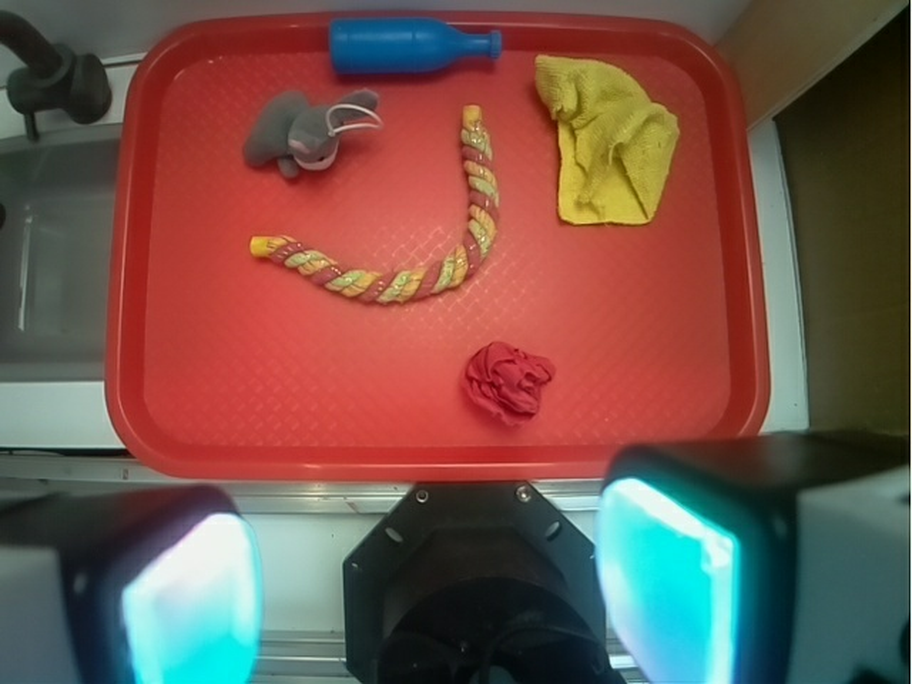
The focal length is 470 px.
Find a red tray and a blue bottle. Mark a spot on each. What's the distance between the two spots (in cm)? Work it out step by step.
Red tray: at (287, 392), depth ≈ 28.4 cm
Blue bottle: at (401, 43), depth ≈ 27.4 cm
Difference in the image plane ≈ 22.1 cm
Depth difference = 28.4 − 27.4 = 1.0 cm
Straight-line distance = √(difference in the image plane² + depth difference²) = √(22.1² + 1.0²) = 22.1 cm
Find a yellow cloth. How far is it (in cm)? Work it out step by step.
Location: (613, 143)
Edges: (604, 222), (607, 62)
Span in the image = √((607 − 604)² + (222 − 62)²) = 160 px
True span ≈ 9.4 cm
Distance from the camera = focal length × true span ÷ span in the image = 470 × 9.4 ÷ 160 = 27.6 cm
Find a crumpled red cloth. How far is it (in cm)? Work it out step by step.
Location: (506, 382)
Edges: (466, 365), (541, 397)
Span in the image = √((541 − 466)² + (397 − 365)²) = 82 px
True span ≈ 4.5 cm
Distance from the camera = focal length × true span ÷ span in the image = 470 × 4.5 ÷ 82 = 25.8 cm
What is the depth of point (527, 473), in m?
0.271
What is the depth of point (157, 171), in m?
0.294
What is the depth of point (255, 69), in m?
0.301
